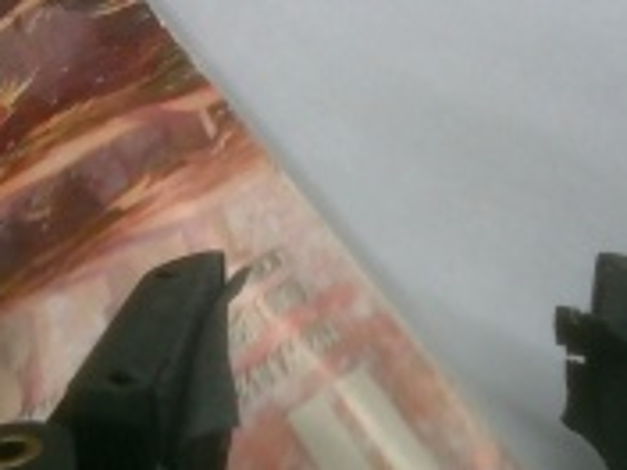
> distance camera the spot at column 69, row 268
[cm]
In this image, the depth of the spot at column 69, row 268 is roughly 14.5 cm.
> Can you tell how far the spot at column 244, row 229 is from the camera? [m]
The z-distance from the camera to the spot at column 244, row 229 is 0.139 m.
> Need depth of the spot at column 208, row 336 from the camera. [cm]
Looking through the camera, the spot at column 208, row 336 is about 8.6 cm away.
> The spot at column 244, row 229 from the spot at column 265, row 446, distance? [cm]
From the spot at column 244, row 229 to the spot at column 265, row 446 it is 4.0 cm.
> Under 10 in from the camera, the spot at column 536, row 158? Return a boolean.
true
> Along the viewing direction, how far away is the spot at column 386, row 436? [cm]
The z-distance from the camera to the spot at column 386, row 436 is 11.3 cm.
